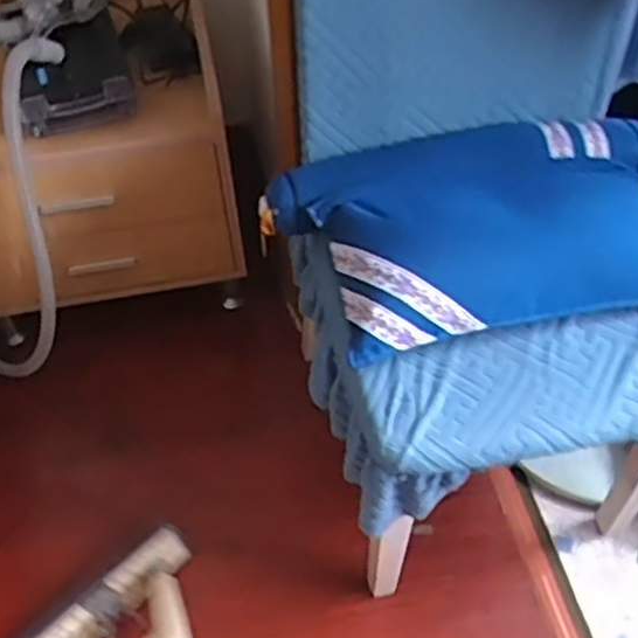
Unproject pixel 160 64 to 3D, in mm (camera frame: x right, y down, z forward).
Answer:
(-266, -426, 1342)

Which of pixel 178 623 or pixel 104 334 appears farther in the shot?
pixel 104 334

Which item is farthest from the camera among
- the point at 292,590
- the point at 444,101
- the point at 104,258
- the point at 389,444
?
the point at 104,258

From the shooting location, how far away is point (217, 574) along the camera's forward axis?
47.49 inches

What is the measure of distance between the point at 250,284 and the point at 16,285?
0.423m

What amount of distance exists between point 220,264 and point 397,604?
26.21 inches

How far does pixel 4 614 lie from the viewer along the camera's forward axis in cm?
119.8

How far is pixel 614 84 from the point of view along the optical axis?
1.167m

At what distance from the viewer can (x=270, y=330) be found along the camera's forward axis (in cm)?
155.7

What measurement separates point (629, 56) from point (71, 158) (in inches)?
33.74

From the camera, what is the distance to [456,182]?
97.3cm

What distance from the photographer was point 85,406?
1428mm

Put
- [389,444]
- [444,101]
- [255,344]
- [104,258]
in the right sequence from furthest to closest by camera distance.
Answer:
1. [255,344]
2. [104,258]
3. [444,101]
4. [389,444]

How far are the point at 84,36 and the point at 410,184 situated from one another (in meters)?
0.574

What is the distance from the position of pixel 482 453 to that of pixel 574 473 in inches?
21.17

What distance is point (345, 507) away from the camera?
1.325m

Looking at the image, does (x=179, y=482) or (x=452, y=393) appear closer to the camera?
(x=452, y=393)

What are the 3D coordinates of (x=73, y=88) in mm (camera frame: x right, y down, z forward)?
(-359, -336, 1163)

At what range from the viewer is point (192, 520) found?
1247 millimetres

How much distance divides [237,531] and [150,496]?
0.152 metres

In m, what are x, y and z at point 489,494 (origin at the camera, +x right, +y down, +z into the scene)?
(0.281, 0.291, 1.303)

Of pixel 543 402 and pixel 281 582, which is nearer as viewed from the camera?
pixel 543 402

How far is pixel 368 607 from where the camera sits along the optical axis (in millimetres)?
1180
